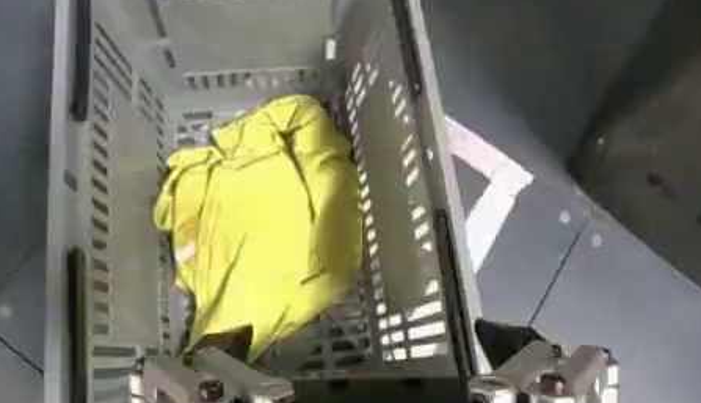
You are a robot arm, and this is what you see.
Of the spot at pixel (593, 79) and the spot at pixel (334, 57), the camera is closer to the spot at pixel (334, 57).
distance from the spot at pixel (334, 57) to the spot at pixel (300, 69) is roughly 4.6 cm
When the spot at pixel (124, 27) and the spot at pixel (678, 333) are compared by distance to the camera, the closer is the spot at pixel (124, 27).
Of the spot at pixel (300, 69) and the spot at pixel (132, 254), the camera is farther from the spot at pixel (300, 69).
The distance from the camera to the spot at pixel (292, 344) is 56.8 cm.
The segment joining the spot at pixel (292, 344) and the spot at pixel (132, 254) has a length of 19.6 cm.
